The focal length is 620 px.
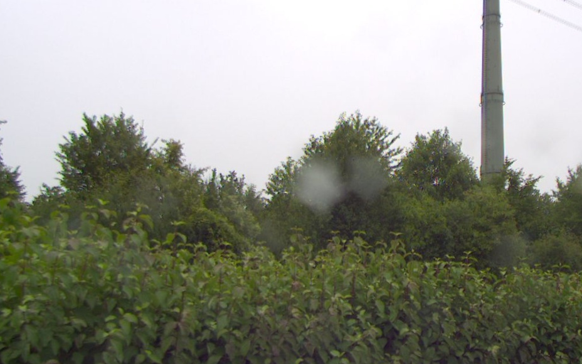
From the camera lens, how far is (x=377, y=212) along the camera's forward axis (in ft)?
98.3

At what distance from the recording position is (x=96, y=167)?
101ft

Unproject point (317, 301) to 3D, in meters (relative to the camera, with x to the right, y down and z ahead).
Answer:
(0.12, 0.53, 2.84)

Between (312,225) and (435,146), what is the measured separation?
1684 centimetres

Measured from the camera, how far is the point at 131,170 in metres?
29.0

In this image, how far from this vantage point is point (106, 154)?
107 feet

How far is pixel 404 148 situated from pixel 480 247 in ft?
50.1

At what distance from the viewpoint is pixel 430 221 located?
29.5 metres

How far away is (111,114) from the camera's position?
31.3 m

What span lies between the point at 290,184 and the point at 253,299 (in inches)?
1240

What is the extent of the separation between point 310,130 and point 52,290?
3566 cm

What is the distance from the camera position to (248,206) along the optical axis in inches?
1226

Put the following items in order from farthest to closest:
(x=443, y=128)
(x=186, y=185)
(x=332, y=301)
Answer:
(x=443, y=128) → (x=186, y=185) → (x=332, y=301)

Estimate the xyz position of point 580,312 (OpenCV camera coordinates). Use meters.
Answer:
(1.56, 0.67, 3.17)

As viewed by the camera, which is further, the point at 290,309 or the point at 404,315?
the point at 404,315

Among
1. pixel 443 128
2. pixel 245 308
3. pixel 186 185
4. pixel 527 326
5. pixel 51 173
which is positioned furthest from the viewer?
pixel 443 128

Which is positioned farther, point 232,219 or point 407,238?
point 407,238

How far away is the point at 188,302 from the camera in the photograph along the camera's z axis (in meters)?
2.55

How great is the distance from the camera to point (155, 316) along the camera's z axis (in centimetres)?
248

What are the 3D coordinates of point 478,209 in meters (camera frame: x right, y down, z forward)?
(9.66, 1.34, 31.23)

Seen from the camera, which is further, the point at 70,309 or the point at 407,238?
the point at 407,238

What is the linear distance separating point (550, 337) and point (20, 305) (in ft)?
8.22

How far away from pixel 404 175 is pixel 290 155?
756 centimetres
